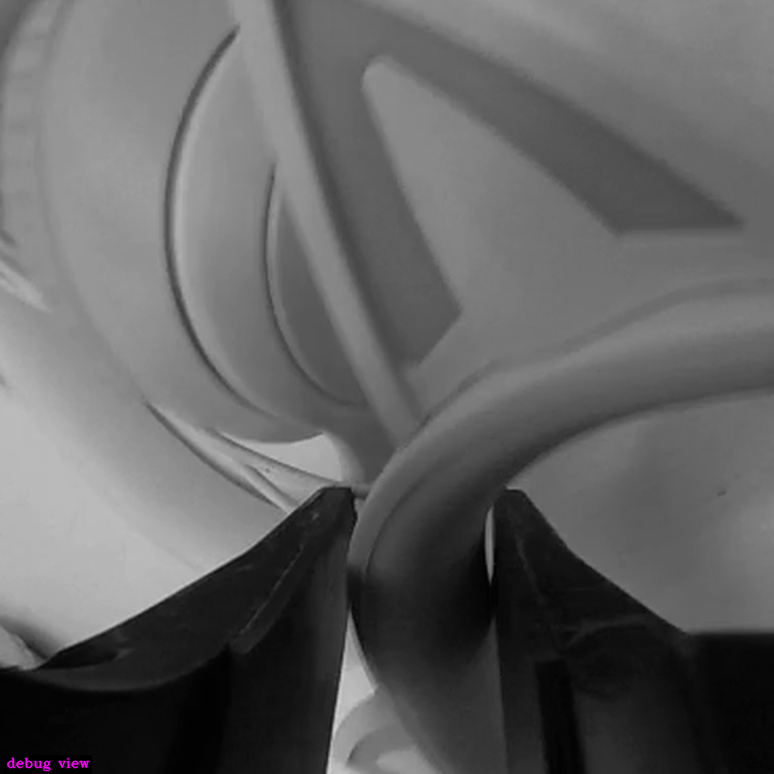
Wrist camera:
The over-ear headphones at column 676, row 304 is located 0.08 m from the end effector's fingertips.
